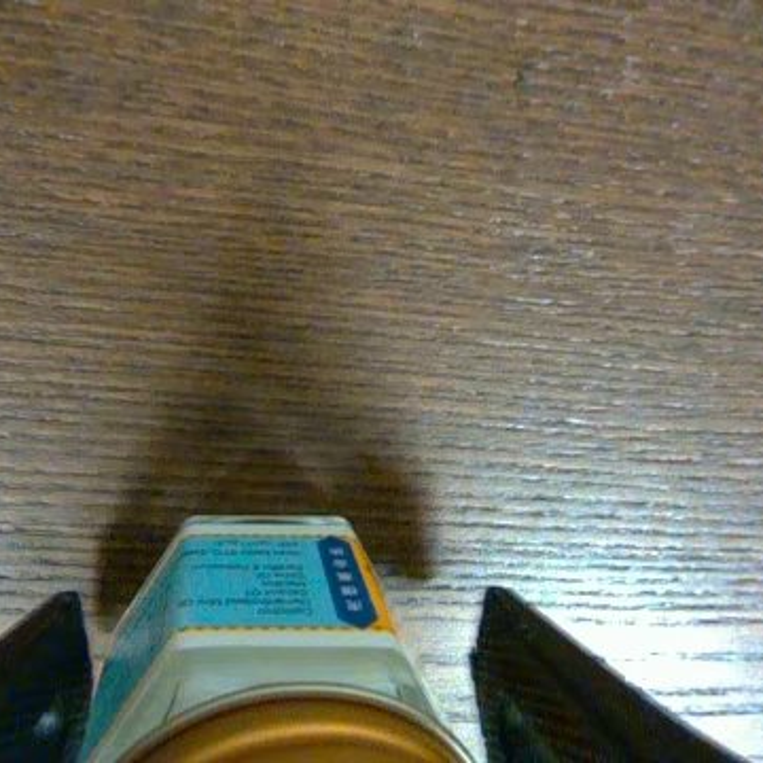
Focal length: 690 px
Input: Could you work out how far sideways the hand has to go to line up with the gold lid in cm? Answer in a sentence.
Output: The lateral shift required before the jaws line up with the gold lid is 0.4 cm right.
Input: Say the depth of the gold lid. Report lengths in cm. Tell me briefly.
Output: The gold lid sits 6.0 cm from the camera.
